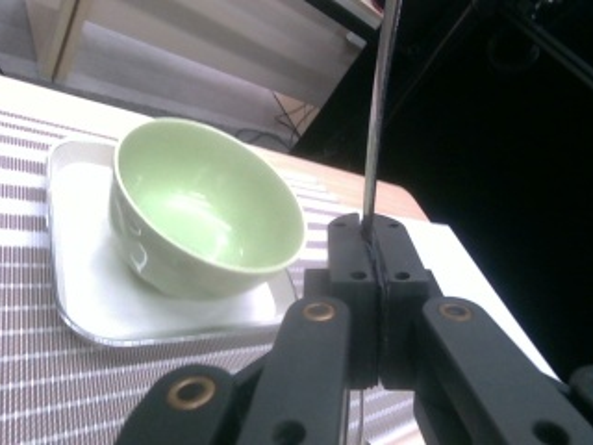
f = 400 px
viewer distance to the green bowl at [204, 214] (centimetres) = 29.5
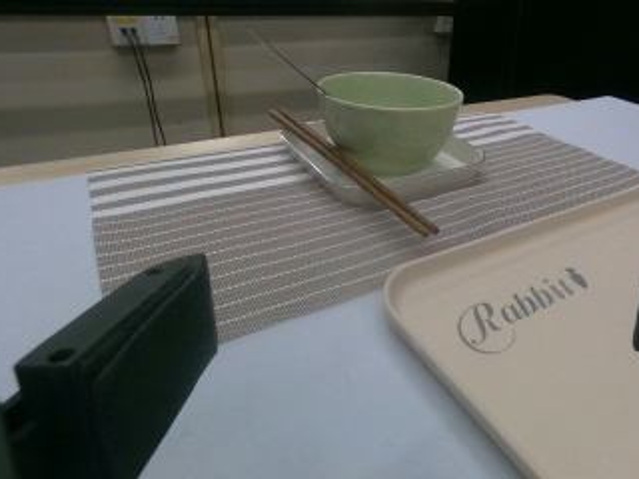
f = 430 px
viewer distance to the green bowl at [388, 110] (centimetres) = 31.0
